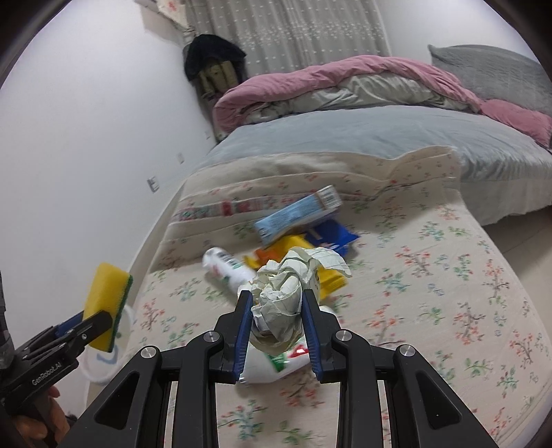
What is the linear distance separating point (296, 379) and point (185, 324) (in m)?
0.17

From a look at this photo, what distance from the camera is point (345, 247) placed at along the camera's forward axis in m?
0.27

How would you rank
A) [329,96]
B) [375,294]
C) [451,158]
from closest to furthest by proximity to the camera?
[375,294]
[451,158]
[329,96]

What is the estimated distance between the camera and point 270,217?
11.41 inches

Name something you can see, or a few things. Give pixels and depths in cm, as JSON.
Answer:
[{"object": "crumpled paper ball", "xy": [286, 293], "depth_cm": 11.4}, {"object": "bed", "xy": [362, 138], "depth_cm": 39.1}, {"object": "blue box", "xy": [297, 214], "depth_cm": 28.1}]

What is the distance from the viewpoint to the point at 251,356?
0.18 metres

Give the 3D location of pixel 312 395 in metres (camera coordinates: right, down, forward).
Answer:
(0.034, 0.148, 0.166)

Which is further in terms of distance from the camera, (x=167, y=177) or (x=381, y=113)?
(x=167, y=177)

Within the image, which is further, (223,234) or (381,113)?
(381,113)

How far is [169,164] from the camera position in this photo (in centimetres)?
131.7

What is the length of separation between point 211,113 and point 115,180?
211.2 cm

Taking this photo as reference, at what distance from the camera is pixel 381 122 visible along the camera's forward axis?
0.49 meters

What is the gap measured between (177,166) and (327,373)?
5.573 feet

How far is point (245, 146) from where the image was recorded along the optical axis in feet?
1.29

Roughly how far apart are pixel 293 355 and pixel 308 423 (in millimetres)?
74

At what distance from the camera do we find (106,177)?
0.72 metres

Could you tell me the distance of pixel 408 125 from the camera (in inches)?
17.59

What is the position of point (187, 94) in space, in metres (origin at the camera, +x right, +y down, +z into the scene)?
(-0.956, -1.576, 1.710)
